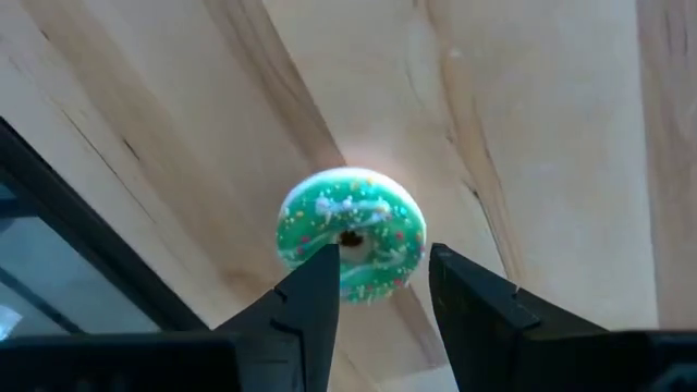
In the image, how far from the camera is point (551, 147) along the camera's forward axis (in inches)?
4.49

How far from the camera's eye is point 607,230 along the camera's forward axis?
129mm

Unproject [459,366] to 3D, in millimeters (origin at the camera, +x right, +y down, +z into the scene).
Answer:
(25, 40, 83)

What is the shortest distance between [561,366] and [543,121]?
8.3cm

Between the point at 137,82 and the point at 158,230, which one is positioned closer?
the point at 137,82

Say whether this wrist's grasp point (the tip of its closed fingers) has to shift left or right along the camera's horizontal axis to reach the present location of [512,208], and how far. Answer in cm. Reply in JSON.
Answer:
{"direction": "right", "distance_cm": 4.6}

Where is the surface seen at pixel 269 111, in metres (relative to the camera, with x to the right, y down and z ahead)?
(-0.026, -0.027, 0.111)

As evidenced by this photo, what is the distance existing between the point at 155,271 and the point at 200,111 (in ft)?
0.254

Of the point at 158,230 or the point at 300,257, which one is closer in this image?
the point at 300,257

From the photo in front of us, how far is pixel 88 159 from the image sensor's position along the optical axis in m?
0.122

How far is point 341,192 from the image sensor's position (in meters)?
0.103

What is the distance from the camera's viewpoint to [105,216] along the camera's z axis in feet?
0.441

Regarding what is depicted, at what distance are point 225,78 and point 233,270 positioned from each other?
0.078 metres

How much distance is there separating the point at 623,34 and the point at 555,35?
0.018 metres

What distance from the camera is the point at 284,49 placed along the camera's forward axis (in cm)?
10.2

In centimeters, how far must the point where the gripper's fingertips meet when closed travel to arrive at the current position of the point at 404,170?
3.0

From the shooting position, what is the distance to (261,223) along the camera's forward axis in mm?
133

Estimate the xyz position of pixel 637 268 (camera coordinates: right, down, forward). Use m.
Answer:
(0.112, 0.028, 0.138)

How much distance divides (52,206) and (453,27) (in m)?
0.151

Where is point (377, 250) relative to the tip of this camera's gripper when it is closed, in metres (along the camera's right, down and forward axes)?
(-0.003, -0.002, 0.001)

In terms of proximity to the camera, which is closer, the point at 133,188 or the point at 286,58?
the point at 286,58

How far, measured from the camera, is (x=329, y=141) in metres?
0.115

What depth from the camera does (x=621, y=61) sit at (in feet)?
0.327

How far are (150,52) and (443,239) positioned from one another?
0.115 meters

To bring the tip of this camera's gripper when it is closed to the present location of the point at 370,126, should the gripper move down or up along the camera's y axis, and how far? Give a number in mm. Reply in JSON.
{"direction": "up", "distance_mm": 41}
